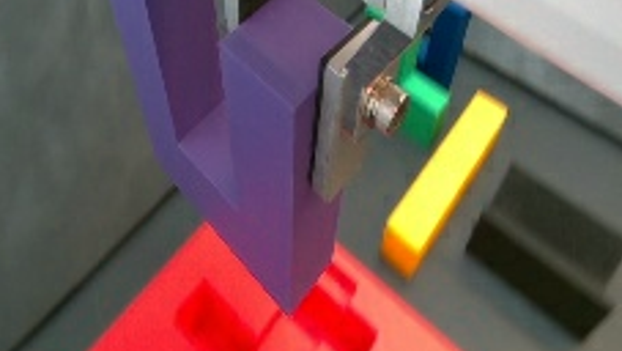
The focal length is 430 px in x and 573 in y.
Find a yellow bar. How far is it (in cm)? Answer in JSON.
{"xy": [412, 228], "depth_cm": 41.3}
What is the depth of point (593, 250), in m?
0.419
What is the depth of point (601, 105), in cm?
51.9
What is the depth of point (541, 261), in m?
0.385
